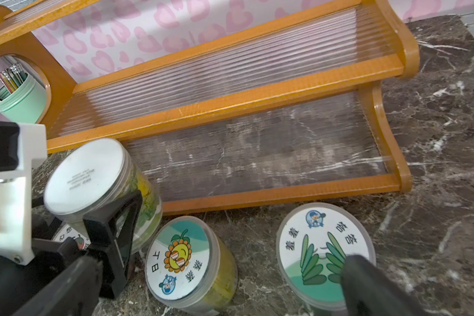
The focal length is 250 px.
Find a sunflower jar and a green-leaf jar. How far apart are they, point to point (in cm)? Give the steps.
Sunflower jar: pixel (178, 267), depth ≈ 27.2 cm
Green-leaf jar: pixel (323, 244), depth ≈ 23.5 cm
Offset in the image plane ≈ 14.6 cm
Depth offset = 27.2 - 23.5 = 3.7 cm
Total distance = √(offset in the image plane² + depth offset²) = √(14.6² + 3.7²) = 15.1 cm
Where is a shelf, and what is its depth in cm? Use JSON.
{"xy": [229, 104], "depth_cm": 28.8}
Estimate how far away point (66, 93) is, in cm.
44.0
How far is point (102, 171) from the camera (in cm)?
24.8
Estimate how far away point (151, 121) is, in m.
0.319
